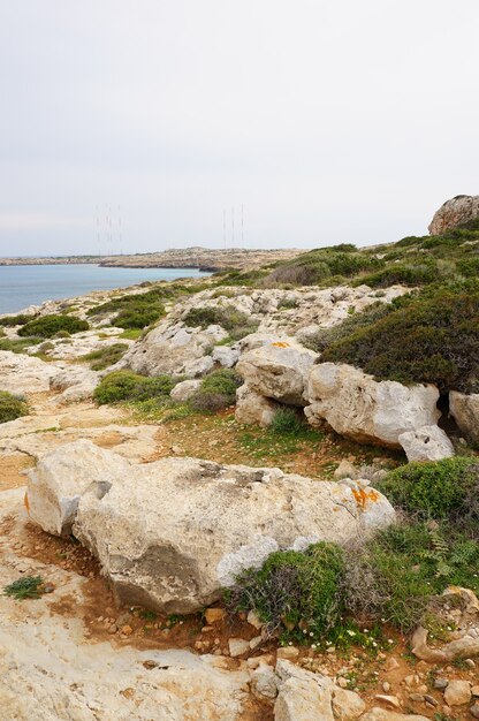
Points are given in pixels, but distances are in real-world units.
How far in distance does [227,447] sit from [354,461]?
2886 millimetres

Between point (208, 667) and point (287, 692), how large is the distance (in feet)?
2.59

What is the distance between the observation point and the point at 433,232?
1604 inches

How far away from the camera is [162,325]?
70.0 ft

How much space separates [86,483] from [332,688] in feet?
12.6

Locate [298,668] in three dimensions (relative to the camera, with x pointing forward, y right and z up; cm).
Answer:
(373, 48, -248)

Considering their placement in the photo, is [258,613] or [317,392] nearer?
[258,613]

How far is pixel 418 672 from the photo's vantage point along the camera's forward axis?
12.2 ft

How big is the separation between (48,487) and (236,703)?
361 cm

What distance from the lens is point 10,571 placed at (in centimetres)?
530

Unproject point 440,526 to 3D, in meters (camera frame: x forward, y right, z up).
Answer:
(5.37, 2.33, -1.93)

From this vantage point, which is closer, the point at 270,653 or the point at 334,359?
the point at 270,653

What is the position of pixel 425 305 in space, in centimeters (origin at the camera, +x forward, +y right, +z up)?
(953, 383, 113)

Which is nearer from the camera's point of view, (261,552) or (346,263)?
(261,552)

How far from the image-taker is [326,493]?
5.45m

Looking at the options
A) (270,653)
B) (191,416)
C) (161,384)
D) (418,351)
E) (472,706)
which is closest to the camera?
(472,706)

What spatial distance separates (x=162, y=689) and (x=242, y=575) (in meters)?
1.16

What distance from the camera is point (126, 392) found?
50.7 ft

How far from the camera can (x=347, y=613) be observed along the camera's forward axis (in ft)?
14.0

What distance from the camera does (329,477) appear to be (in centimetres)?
768

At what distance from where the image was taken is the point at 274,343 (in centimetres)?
1127

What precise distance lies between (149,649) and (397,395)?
5430mm

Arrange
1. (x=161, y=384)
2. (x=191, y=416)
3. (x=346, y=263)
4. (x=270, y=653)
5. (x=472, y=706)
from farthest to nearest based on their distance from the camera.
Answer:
1. (x=346, y=263)
2. (x=161, y=384)
3. (x=191, y=416)
4. (x=270, y=653)
5. (x=472, y=706)
